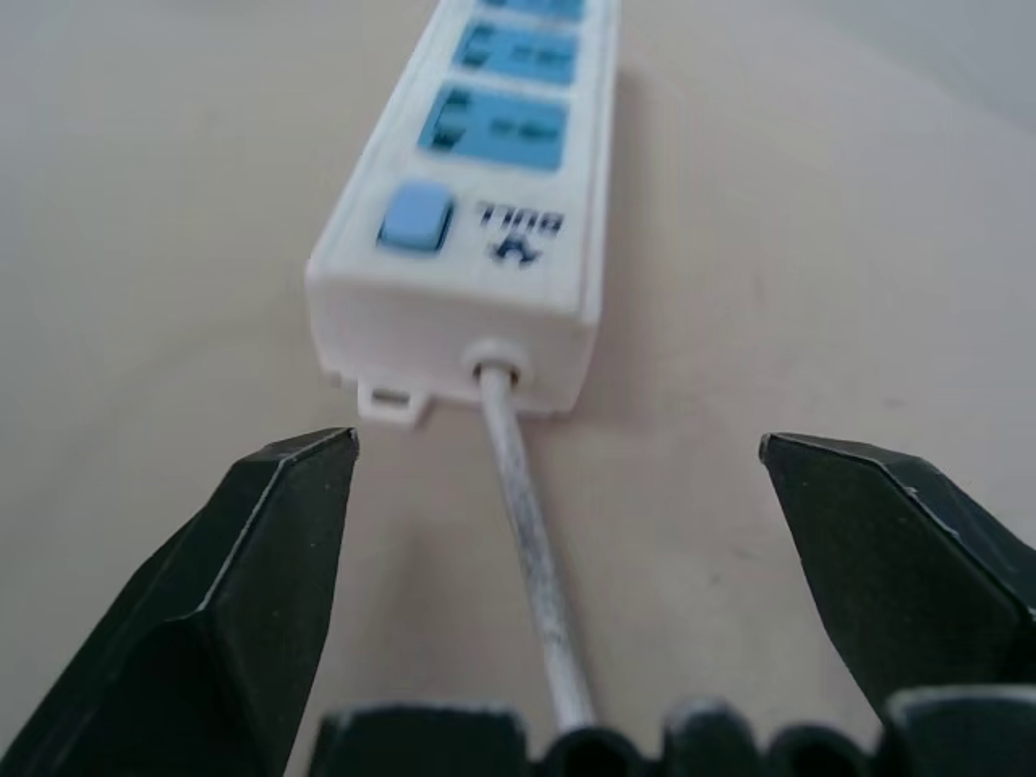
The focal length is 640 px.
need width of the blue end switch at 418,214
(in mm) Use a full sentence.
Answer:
Edge to edge, the blue end switch at 418,214 spans 13 millimeters.
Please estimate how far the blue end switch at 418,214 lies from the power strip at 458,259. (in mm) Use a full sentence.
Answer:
distance from the blue end switch at 418,214 to the power strip at 458,259 is roughly 14 millimeters
